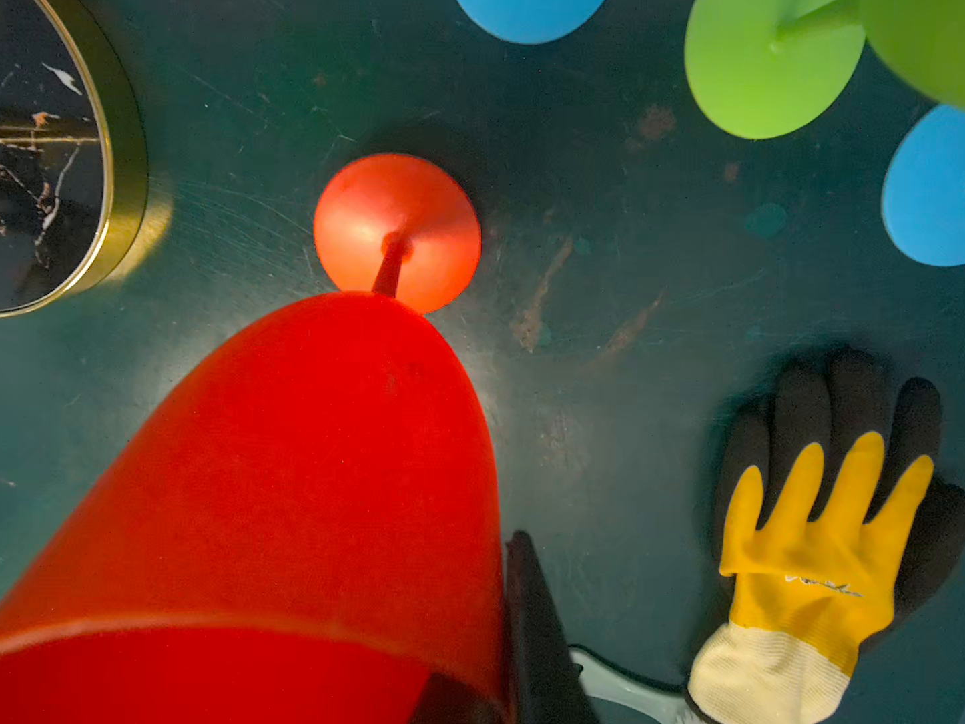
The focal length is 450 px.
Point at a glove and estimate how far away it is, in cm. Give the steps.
Location: (841, 528)
Edge pixels: (716, 531), (953, 566)
Apparent size = sqrt((953 - 716)^2 + (566 - 531)^2) = 240 px
Real size: about 12.4 cm
Depth = focal length * real size / apparent size = 450 * 12.4 / 240 = 23.2 cm
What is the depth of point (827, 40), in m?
0.186
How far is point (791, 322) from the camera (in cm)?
22.6
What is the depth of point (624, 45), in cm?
19.0
